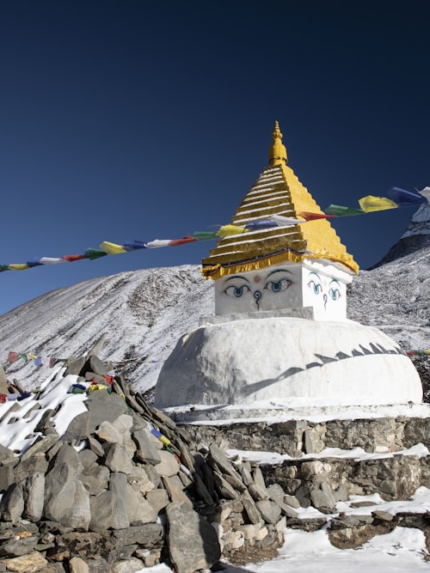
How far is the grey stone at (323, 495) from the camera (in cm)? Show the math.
Opposite edges: (323, 481), (323, 512)
Real span ≈ 37.4 cm
Span in the image = 512 - 481 = 31 px
Focal length ≈ 570 px
Distance = focal length · real span / span in the image = 570 · 37.4 / 31 = 687.7 cm
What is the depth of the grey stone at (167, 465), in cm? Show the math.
Opposite edges: (165, 450), (165, 477)
Real span ≈ 28.6 cm
Span in the image = 477 - 450 = 27 px
Distance = focal length · real span / span in the image = 570 · 28.6 / 27 = 603.8 cm
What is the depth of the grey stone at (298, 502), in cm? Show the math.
Opposite edges: (284, 500), (310, 504)
Real span ≈ 31.1 cm
Span in the image = √((310 - 284)² + (504 - 500)²) = 26 px
Distance = focal length · real span / span in the image = 570 · 31.1 / 26 = 681.8 cm
